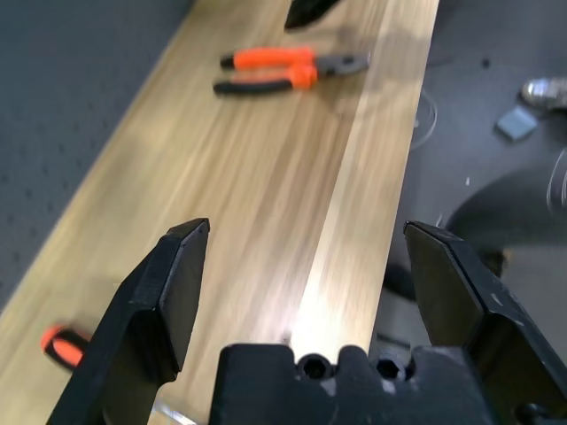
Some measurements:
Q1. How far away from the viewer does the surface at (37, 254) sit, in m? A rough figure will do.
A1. I'd say 0.30 m.

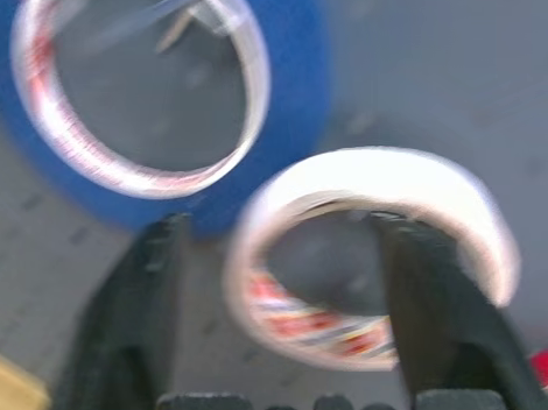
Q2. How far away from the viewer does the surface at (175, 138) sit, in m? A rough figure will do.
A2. I'd say 0.17 m.

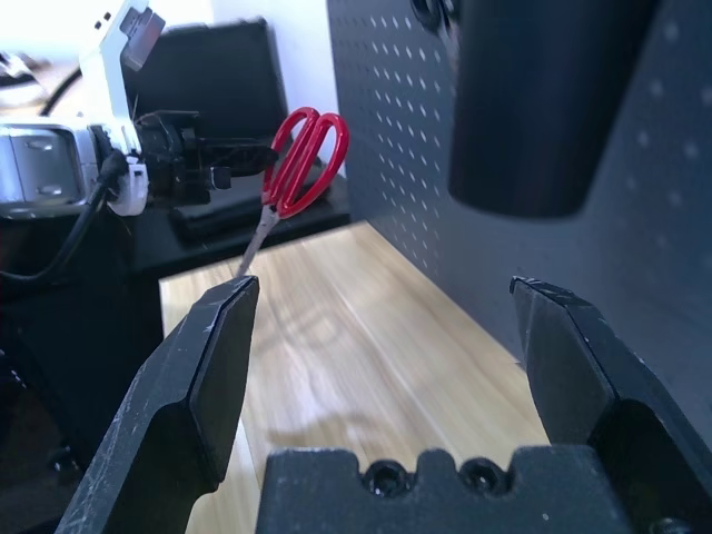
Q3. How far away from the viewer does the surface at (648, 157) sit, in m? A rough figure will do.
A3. I'd say 0.23 m.

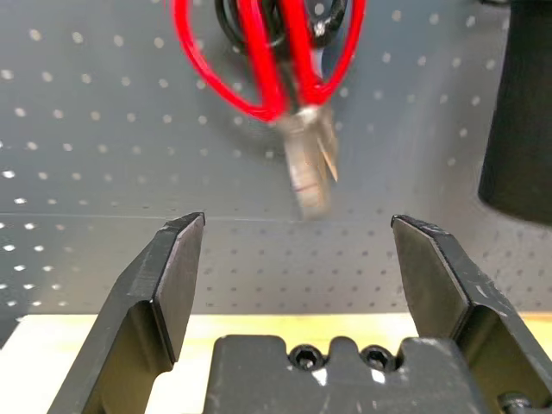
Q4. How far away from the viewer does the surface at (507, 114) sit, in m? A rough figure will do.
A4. I'd say 0.16 m.

